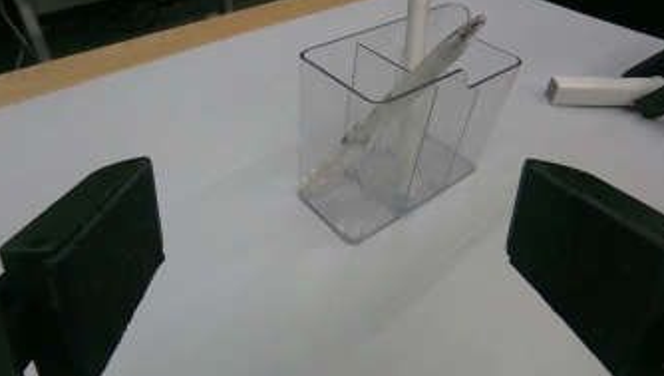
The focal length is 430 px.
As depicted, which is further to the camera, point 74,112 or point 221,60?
point 221,60

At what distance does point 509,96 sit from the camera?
408mm

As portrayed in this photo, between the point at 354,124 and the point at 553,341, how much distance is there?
154 mm

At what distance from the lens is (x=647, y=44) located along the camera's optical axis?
0.505 m

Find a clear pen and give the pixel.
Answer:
(420,72)

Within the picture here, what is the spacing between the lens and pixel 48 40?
178.8cm

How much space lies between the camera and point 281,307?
9.12 inches

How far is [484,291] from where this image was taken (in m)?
0.250

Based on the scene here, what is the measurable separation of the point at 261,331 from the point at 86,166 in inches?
7.34

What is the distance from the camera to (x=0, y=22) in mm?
1441

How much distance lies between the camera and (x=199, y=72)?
1.332ft

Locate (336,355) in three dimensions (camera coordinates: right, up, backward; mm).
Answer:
(2, -84, -215)

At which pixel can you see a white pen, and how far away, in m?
[420, 12], 0.258 m

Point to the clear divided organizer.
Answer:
(410, 132)

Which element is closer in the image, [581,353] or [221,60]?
[581,353]

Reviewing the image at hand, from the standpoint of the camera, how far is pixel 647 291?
7.1 centimetres

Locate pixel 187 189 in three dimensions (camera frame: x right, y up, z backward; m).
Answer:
(-0.100, -0.001, -0.292)

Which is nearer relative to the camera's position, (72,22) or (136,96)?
(136,96)

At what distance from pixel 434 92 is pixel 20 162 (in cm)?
29.1
